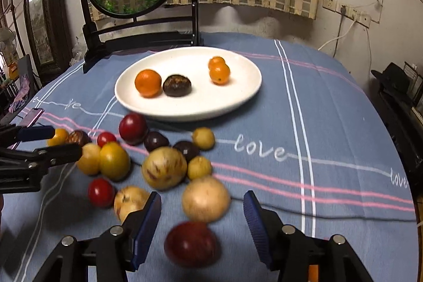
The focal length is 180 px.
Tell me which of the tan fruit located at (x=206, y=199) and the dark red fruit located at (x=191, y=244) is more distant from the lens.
The tan fruit.
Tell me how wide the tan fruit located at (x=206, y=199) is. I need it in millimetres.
Approximately 44 mm.
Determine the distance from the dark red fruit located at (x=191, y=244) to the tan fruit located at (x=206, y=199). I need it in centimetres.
Approximately 4 cm.
